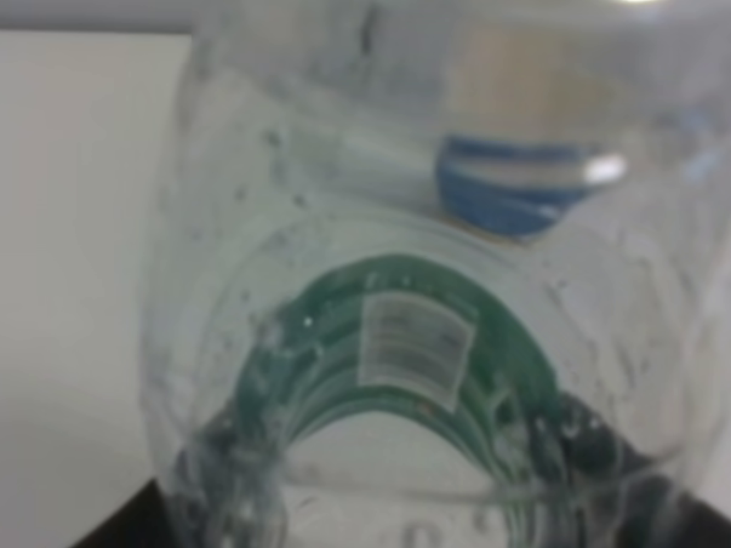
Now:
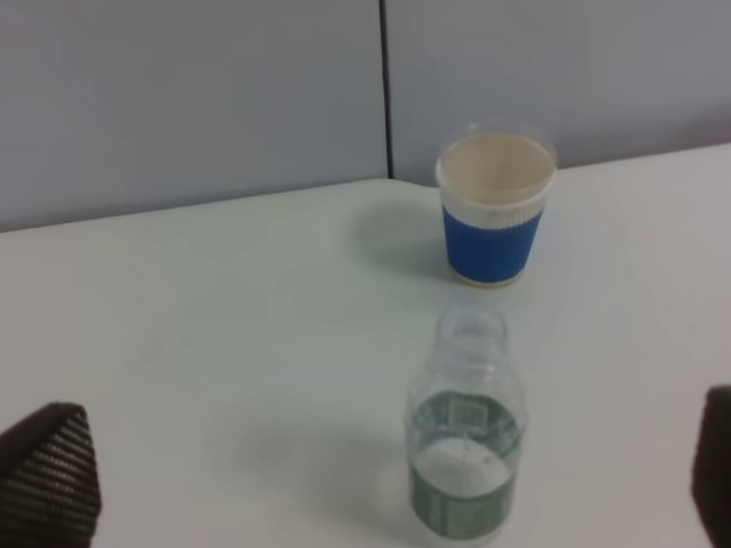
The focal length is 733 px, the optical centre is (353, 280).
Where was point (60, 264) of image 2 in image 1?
out of view
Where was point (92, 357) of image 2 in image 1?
out of view
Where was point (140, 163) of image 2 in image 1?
out of view
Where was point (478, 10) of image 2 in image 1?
out of view
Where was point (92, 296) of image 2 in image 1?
out of view
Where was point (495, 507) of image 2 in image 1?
out of view
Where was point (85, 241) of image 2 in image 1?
out of view
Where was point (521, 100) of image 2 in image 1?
out of view
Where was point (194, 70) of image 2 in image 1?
out of view
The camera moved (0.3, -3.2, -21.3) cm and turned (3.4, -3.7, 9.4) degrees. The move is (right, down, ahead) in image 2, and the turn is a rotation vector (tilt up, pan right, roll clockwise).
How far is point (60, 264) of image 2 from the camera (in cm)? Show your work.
In image 1: out of view, so can't triangulate
Estimated depth: about 57.4 cm
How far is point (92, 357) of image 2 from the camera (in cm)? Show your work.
In image 1: out of view, so can't triangulate
Estimated depth: about 50.8 cm
